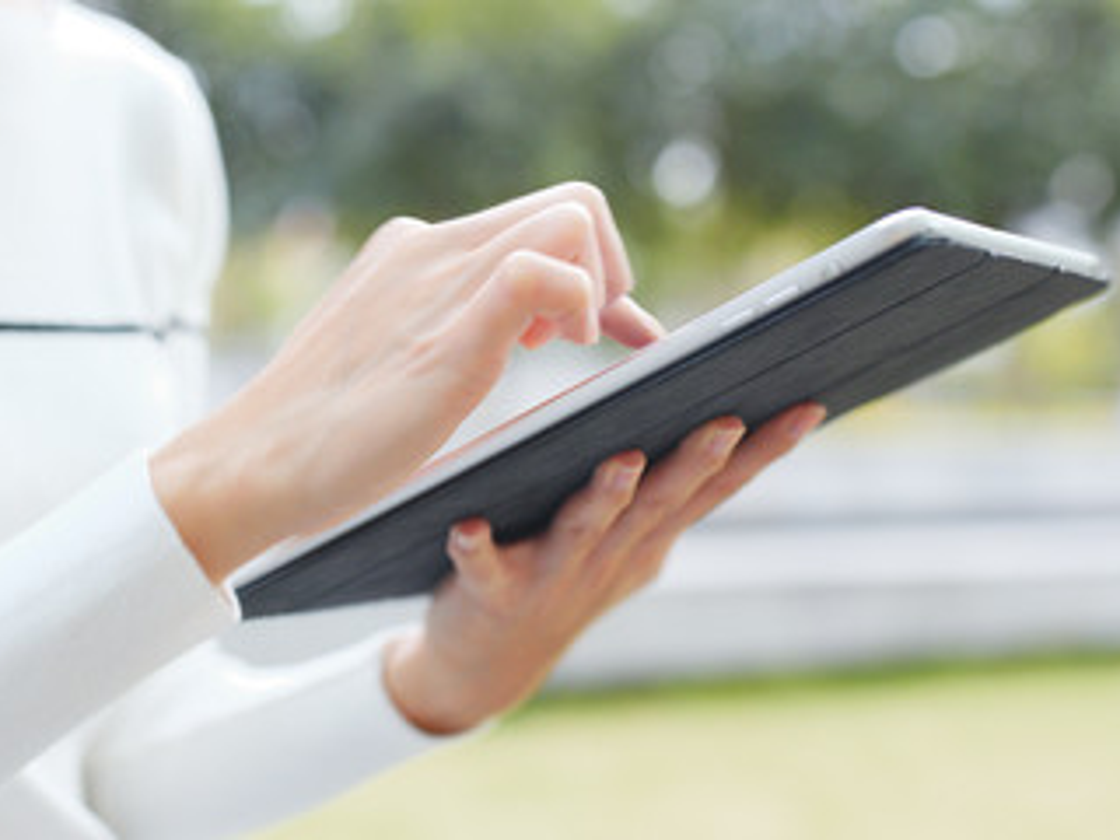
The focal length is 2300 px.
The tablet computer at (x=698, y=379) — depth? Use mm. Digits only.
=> 576
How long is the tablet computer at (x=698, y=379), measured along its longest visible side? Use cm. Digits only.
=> 24.0
